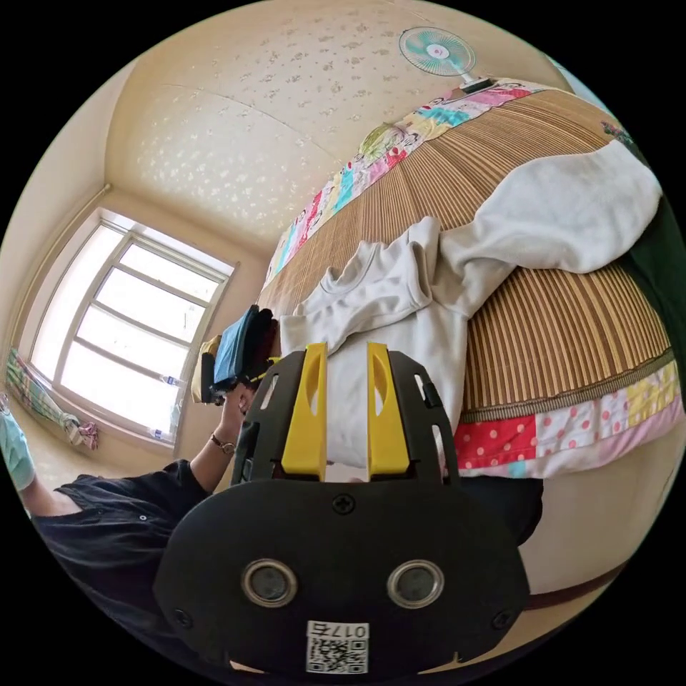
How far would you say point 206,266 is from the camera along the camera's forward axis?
1.898 metres

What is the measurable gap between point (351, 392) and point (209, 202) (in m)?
2.435

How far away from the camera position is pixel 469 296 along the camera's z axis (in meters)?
0.225

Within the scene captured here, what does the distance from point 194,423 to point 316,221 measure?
6.329 feet

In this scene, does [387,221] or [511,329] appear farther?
[387,221]

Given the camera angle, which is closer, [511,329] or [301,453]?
[301,453]

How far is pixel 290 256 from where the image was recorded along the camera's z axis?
1233 millimetres

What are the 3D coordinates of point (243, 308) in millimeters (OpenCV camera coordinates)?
(-1054, -442, 1964)

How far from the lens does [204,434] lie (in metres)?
1.496

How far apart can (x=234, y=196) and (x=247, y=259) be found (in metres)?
0.741

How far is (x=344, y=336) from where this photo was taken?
0.402 m

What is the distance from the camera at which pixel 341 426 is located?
1.127 feet

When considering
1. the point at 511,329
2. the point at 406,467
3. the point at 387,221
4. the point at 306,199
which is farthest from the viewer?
the point at 306,199

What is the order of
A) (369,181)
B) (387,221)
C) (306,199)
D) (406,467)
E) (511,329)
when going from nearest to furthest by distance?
1. (406,467)
2. (511,329)
3. (387,221)
4. (369,181)
5. (306,199)

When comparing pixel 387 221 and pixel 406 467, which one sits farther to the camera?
pixel 387 221

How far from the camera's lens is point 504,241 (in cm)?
18.8

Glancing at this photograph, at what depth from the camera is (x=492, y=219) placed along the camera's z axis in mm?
212

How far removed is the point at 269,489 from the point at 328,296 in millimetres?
495

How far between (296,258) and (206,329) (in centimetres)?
131.0

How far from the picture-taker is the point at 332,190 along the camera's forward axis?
44.87 inches

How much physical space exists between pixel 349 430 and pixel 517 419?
9.98 inches

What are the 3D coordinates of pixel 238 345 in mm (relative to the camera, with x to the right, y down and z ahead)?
(-409, -17, 730)

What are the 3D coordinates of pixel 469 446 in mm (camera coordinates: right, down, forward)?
(151, 114, 193)
